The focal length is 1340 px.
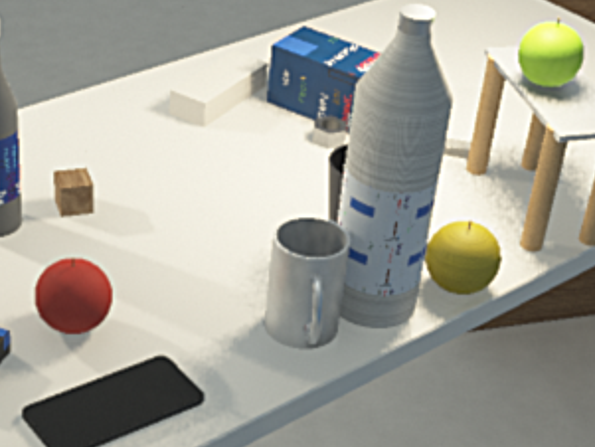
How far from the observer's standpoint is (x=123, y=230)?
4.626ft

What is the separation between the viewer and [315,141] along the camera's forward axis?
159.5cm

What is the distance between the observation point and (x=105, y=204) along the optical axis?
144.8 centimetres

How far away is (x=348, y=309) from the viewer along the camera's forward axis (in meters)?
1.31

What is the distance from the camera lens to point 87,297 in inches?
48.03

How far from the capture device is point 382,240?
1.25 metres

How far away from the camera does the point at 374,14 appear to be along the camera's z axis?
1911mm
